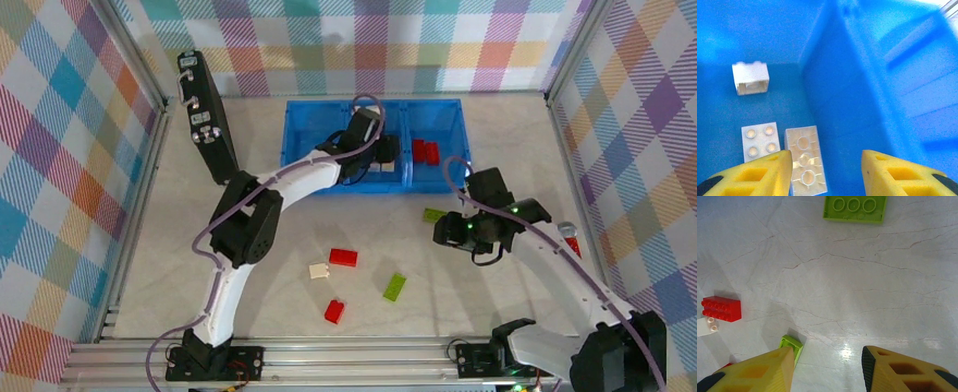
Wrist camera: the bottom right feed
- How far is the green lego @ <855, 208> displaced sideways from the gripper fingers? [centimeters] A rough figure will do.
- Roughly 3 centimeters to the right.
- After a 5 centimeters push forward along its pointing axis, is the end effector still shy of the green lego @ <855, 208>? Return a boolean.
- True
